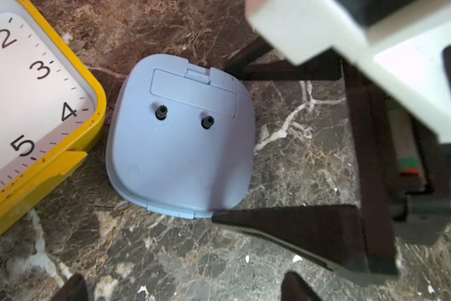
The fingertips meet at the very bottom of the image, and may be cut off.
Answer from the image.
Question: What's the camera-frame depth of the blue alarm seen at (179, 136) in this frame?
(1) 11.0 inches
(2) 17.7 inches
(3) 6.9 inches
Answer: (3) 6.9 inches

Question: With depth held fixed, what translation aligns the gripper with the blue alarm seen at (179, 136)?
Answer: left by 0.1 inches / up by 0.1 inches

